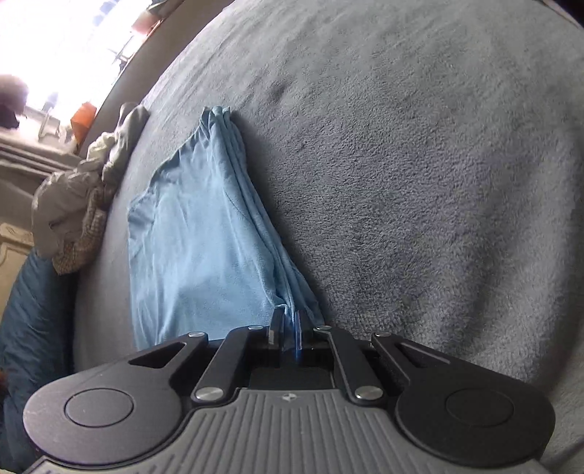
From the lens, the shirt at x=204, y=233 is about 10.0 in away.
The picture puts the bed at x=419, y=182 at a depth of 6.0 in.
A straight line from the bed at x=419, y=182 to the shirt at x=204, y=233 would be 7.6 in long.
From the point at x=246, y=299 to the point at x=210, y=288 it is 1.8 in.
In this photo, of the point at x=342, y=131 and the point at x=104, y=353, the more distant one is the point at x=104, y=353.
